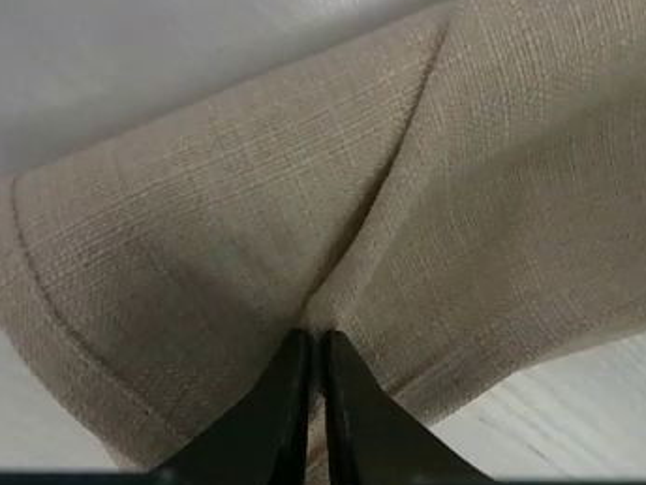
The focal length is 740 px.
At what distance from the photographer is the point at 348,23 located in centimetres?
12.8

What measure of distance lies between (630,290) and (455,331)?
37 mm

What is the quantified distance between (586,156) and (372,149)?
4.2 centimetres

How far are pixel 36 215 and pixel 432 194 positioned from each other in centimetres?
7.0

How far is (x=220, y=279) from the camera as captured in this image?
0.138 meters

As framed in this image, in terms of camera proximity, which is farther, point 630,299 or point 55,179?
point 630,299

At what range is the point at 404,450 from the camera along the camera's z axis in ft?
0.285

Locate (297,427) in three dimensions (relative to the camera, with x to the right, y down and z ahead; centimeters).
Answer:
(-0.3, 2.5, 10.1)

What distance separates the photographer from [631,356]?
0.579ft

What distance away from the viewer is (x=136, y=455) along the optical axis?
0.145 meters

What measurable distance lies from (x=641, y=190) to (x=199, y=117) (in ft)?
0.283

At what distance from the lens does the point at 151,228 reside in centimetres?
13.0

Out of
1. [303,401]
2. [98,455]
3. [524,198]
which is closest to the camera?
[303,401]

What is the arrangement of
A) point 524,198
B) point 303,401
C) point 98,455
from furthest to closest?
point 98,455 > point 524,198 > point 303,401

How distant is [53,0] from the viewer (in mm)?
121

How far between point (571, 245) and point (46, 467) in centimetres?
12.8

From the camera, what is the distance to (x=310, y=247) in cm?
13.8

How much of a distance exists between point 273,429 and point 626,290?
0.301ft

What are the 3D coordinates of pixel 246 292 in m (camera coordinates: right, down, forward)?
(-0.014, 0.010, 0.141)

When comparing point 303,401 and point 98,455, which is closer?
point 303,401

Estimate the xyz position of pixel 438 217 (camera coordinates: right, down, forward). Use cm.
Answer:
(2.2, -0.5, 13.9)

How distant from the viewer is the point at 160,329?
0.139 metres
